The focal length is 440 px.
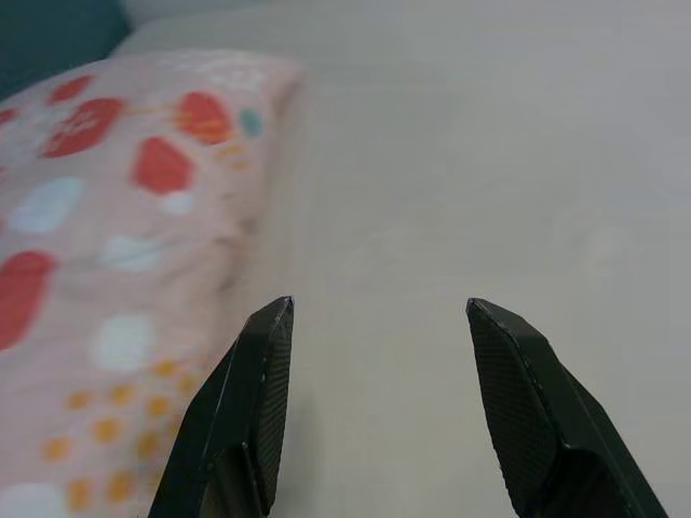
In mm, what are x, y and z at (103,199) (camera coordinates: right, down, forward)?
(-185, -40, 334)

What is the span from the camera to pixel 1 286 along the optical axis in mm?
290

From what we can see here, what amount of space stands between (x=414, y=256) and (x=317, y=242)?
95 mm

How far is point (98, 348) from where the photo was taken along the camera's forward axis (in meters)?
0.276

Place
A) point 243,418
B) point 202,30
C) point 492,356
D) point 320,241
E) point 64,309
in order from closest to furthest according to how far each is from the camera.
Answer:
point 243,418 < point 492,356 < point 64,309 < point 320,241 < point 202,30

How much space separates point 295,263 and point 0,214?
9.24 inches

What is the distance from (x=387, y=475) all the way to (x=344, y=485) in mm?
29

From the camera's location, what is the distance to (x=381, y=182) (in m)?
0.467

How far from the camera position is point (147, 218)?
0.334m

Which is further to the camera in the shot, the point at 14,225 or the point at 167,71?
the point at 167,71

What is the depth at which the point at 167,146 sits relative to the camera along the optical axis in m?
0.381

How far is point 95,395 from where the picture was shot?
260 millimetres

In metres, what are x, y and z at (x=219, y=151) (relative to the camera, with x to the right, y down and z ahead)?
(-0.117, -0.095, 0.413)

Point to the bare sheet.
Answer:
(486, 194)

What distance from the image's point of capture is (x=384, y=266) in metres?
0.397

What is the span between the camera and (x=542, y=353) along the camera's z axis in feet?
0.270

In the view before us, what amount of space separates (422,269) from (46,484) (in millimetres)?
299

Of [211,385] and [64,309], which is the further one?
[64,309]
